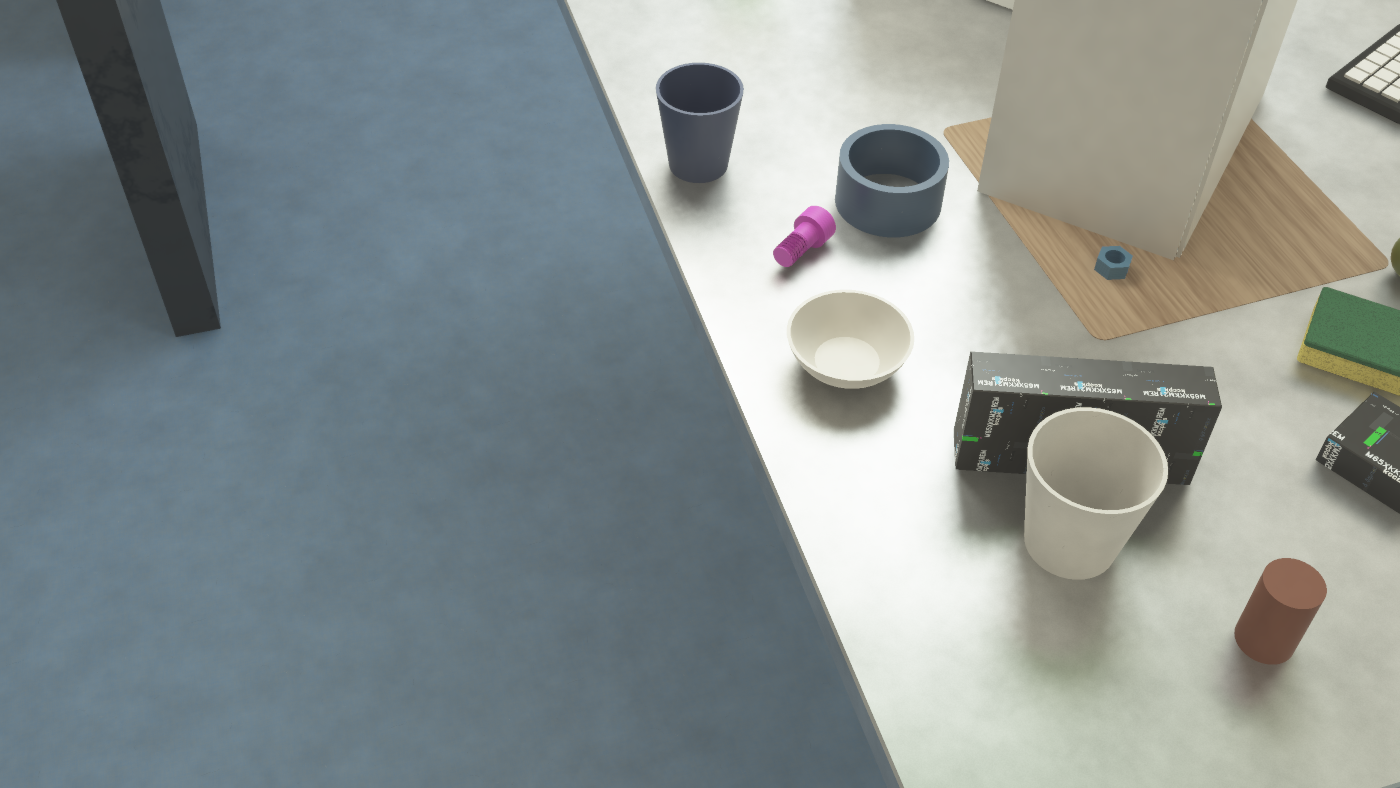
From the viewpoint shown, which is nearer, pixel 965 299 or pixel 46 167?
pixel 965 299

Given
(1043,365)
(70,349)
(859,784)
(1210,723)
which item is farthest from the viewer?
(70,349)

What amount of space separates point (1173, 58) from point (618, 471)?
1086 millimetres

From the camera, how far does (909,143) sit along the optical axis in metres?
1.259

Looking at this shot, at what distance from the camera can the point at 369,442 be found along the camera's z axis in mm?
2041

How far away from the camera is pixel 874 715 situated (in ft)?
3.044

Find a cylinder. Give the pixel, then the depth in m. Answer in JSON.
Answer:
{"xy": [1280, 610], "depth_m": 0.917}

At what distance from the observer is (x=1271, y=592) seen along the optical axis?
918 mm

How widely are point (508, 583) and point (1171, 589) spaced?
1.059 m

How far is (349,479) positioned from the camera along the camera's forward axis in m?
1.997

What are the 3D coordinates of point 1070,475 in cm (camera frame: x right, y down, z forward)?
(25.6, 5.6, 101.9)

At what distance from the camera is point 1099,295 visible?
118.7 centimetres

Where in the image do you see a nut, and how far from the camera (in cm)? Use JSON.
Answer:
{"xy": [1113, 262], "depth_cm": 121.3}

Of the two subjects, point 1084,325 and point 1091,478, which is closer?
point 1091,478

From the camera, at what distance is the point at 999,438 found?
3.394 ft

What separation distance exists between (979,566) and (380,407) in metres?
1.260

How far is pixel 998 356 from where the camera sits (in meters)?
1.022

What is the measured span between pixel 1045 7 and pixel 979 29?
0.322 metres

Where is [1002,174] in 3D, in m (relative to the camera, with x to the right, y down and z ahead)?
(0.256, -0.186, 1.247)
